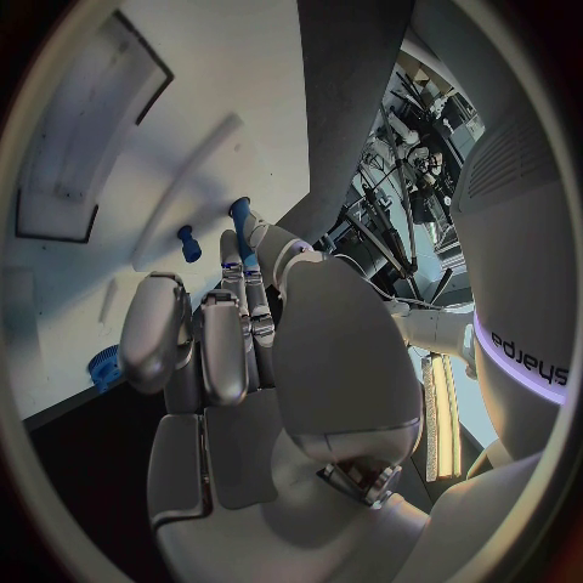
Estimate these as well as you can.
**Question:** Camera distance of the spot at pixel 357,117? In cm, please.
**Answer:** roughly 14.2 cm

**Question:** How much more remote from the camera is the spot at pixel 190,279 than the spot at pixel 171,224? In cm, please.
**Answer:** roughly 7.7 cm

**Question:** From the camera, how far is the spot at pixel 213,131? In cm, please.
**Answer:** roughly 6.8 cm

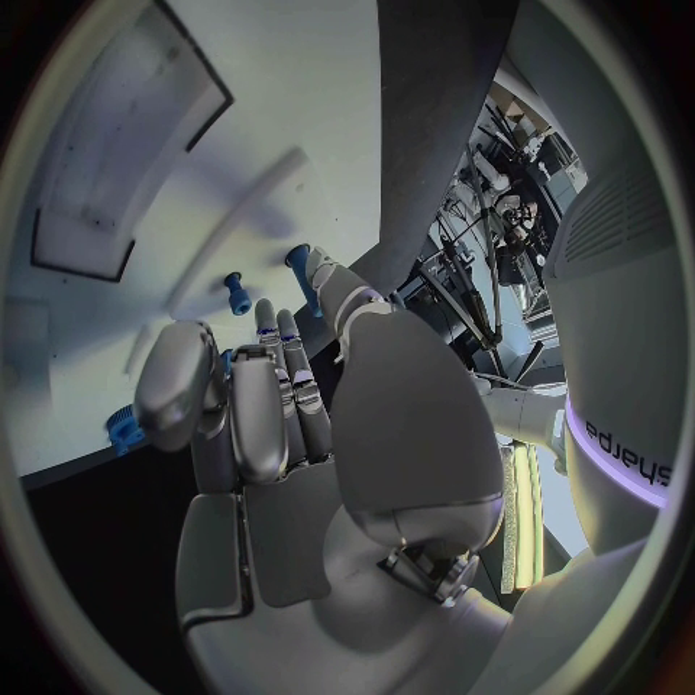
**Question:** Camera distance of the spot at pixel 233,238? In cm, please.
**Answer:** roughly 9.0 cm

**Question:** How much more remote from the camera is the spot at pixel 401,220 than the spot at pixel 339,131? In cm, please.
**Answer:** roughly 14.8 cm

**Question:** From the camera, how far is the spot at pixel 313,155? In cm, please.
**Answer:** roughly 8.2 cm

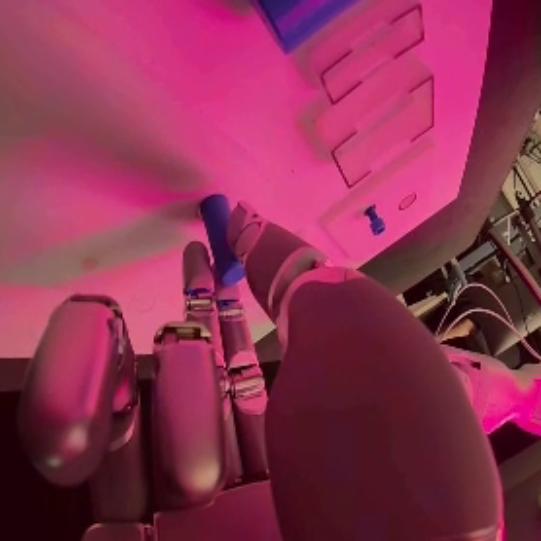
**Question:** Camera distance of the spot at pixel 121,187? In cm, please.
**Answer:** roughly 11.8 cm

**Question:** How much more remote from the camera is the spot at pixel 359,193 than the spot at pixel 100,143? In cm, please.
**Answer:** roughly 11.2 cm

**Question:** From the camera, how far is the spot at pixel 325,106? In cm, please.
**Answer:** roughly 13.5 cm

